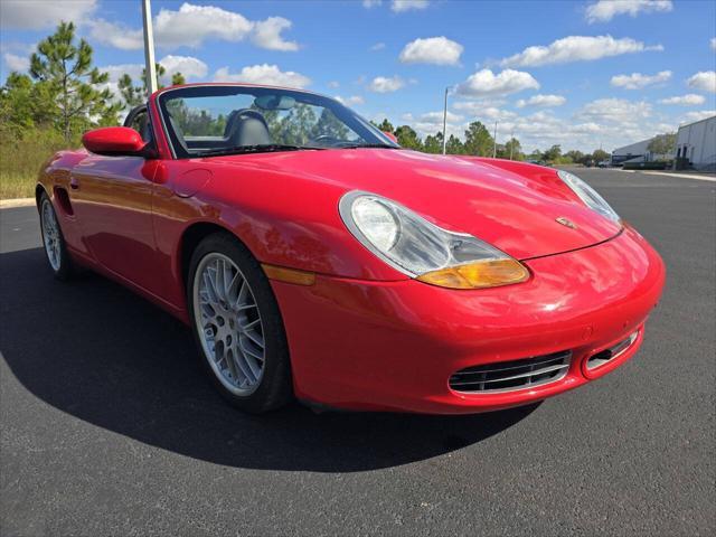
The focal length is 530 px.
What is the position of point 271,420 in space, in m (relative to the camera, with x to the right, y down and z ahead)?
(-0.33, 0.58, 2.02)

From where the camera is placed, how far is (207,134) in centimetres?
277

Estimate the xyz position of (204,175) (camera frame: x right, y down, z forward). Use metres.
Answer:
(-0.62, -0.37, 2.11)

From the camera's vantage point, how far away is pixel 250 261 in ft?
5.97

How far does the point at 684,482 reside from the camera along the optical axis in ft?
5.45

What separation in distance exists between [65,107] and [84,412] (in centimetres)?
2671

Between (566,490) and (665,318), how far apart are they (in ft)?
6.88

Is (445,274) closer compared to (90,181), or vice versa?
(445,274)

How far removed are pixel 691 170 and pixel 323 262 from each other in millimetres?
68283

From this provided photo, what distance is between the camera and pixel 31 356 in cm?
265

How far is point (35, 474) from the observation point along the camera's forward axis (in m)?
1.71

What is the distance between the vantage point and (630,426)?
1994 mm

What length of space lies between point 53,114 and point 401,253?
1065 inches

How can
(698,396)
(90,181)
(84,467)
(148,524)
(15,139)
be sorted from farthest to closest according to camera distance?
(15,139)
(90,181)
(698,396)
(84,467)
(148,524)

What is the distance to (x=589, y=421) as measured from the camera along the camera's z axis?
6.65ft

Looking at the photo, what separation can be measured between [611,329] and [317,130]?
1.84m

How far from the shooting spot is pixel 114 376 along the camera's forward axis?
2420 mm

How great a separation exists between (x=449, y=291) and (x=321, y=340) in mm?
426

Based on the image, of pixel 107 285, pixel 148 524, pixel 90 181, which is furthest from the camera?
pixel 107 285

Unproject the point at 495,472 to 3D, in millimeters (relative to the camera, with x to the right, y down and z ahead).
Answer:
(445, 663, 1714)

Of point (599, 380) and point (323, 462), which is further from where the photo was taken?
point (599, 380)

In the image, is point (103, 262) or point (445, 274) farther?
point (103, 262)

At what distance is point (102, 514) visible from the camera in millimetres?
1526
